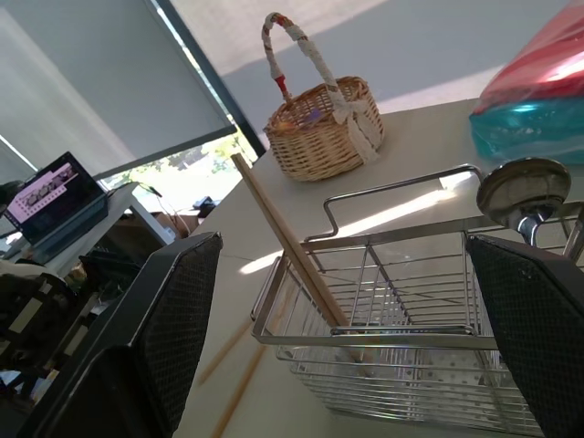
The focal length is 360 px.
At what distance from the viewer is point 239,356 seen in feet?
1.384

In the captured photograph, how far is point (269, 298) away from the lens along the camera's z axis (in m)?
0.255

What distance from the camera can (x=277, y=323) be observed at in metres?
0.259

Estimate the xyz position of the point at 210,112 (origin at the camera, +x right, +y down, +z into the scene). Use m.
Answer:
(-0.275, -0.372, 1.249)

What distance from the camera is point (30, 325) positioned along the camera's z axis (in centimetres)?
20.3

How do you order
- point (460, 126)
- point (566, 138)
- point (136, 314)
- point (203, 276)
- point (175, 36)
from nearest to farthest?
point (136, 314) < point (203, 276) < point (566, 138) < point (460, 126) < point (175, 36)

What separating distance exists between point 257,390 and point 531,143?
399 mm

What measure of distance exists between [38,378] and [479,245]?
251 millimetres

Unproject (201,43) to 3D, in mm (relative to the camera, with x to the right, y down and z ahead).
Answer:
(-270, -539, 1091)

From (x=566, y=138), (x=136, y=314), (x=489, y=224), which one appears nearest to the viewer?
(x=136, y=314)

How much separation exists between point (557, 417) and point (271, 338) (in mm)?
181

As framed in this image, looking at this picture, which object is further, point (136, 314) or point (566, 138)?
point (566, 138)

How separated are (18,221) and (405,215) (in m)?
1.470

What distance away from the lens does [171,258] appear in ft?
0.247

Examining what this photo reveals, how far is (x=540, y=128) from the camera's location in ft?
1.250

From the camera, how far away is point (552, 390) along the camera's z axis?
0.217 feet

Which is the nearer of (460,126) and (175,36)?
(460,126)

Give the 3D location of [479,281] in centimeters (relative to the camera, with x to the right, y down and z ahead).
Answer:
(5.1, 1.7, 9.6)

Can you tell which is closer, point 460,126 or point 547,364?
point 547,364

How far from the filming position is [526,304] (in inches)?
2.91

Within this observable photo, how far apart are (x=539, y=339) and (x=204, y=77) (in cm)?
123.1

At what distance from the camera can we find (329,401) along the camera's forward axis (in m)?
0.303

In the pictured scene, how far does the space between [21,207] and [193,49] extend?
884mm
